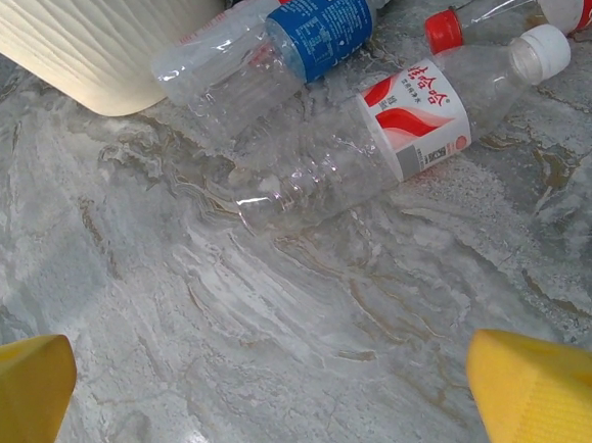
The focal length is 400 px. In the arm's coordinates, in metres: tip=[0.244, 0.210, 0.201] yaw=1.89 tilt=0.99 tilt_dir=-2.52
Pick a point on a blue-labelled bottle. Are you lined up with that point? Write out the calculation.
Blue-labelled bottle: at (318, 18)
Going straight down, the gripper lands at: (396, 385)
Error right in the picture ≈ -0.009 m
Error up in the picture ≈ 0.258 m
Picture right, in the arm's axes = (cos(yaw), sin(yaw)) = (cos(1.89), sin(1.89)) = (-0.314, 0.949)
Picture up, in the arm's axes = (-sin(yaw), cos(yaw)) = (-0.949, -0.314)
Move = error right × picture right + error up × picture up = -0.009 × (-0.314, 0.949) + 0.258 × (-0.949, -0.314) = (-0.242, -0.090) m
New position = tip + move = (0.244, 0.210) + (-0.242, -0.090) = (0.002, 0.120) m
Length of the move = √((-0.242)² + (-0.090)²) = 0.258 m
Lined up (within 0.02 m)? 0.258 ≥ 0.02, so no
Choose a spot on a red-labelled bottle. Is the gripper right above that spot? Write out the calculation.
Red-labelled bottle: at (414, 119)
Going straight down, the gripper lands at: (396, 385)
Error right in the picture ≈ 0.043 m
Error up in the picture ≈ 0.141 m
Picture right, in the arm's axes = (cos(yaw), sin(yaw)) = (cos(1.89), sin(1.89)) = (-0.314, 0.949)
Picture up, in the arm's axes = (-sin(yaw), cos(yaw)) = (-0.949, -0.314)
Move = error right × picture right + error up × picture up = 0.043 × (-0.314, 0.949) + 0.141 × (-0.949, -0.314) = (-0.147, -0.003) m
New position = tip + move = (0.244, 0.210) + (-0.147, -0.003) = (0.097, 0.207) m
Length of the move = √((-0.147)² + (-0.003)²) = 0.147 m
Lined up (within 0.02 m)? 0.147 ≥ 0.02, so no
